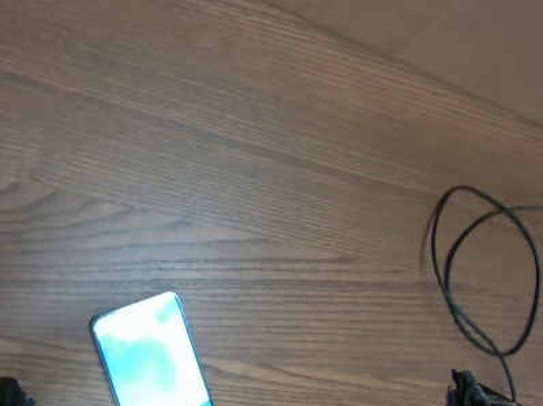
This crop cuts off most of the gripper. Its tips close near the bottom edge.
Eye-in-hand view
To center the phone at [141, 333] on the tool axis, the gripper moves 83 mm left and 157 mm down.
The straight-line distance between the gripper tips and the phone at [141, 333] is 290 mm.
